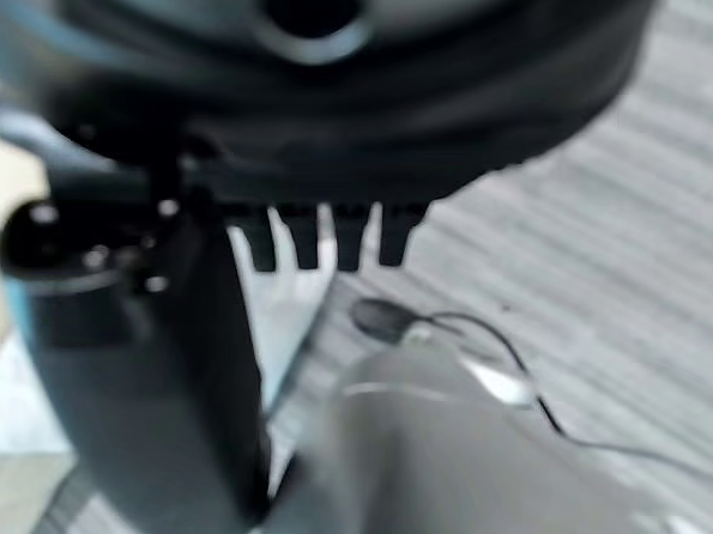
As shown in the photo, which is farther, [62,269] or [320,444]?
[320,444]

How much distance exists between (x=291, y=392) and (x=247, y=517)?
1.888ft

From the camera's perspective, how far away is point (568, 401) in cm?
59.7

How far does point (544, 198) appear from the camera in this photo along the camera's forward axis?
657 mm

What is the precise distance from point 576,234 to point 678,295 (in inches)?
7.09

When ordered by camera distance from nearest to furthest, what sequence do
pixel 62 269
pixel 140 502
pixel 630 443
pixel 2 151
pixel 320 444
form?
pixel 62 269 < pixel 140 502 < pixel 320 444 < pixel 2 151 < pixel 630 443

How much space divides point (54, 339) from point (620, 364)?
2.412 feet

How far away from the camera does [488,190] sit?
67.4 cm

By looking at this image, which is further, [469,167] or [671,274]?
[671,274]

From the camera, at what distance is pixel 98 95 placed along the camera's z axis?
0.163ft

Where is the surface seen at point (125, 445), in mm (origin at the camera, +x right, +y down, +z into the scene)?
(-42, 33, 64)

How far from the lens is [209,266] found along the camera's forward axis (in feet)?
0.21

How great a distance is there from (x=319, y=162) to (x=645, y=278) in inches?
28.73

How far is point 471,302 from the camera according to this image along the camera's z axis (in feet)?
2.10

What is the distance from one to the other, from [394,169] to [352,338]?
24.25 inches

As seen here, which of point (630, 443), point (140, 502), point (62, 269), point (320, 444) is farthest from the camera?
point (630, 443)

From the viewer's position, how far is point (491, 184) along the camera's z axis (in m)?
0.68

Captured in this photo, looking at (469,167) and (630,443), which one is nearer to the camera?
(469,167)

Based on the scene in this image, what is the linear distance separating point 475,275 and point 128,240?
64.2 cm

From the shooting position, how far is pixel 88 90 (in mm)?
49

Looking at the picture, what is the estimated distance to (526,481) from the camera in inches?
3.92

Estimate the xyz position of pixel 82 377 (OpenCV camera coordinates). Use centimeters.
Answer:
(-4.4, 1.8, 5.6)

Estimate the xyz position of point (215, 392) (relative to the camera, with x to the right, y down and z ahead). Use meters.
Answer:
(-0.027, 0.024, 0.066)
